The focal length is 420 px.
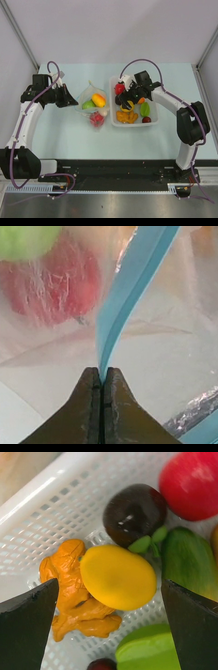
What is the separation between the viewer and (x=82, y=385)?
0.407ft

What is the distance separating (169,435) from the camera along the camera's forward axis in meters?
0.09

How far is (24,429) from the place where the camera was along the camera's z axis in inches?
14.40

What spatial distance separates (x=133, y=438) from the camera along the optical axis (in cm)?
8.6

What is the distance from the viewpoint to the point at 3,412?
1.152 ft

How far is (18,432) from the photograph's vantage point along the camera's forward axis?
0.36 m
